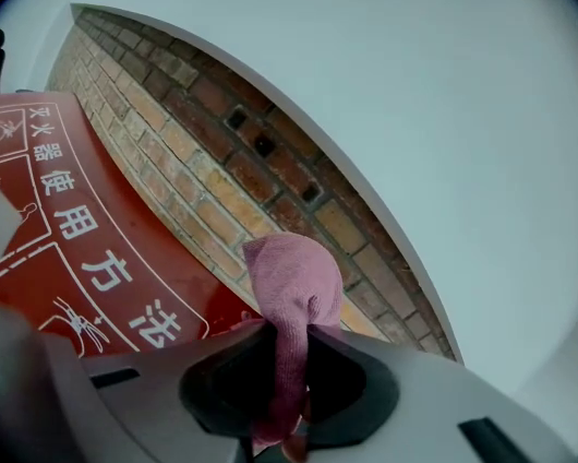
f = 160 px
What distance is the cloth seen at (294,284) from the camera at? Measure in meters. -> ~0.096 meters.
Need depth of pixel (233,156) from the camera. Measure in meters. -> ~0.288 meters.
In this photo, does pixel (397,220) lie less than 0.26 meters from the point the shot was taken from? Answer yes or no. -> Yes.
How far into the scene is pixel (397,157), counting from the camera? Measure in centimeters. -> ~13.7 centimeters.
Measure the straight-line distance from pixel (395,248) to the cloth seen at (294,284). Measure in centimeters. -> ~28.0 centimeters.
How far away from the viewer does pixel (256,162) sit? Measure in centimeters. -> ~28.5 centimeters.
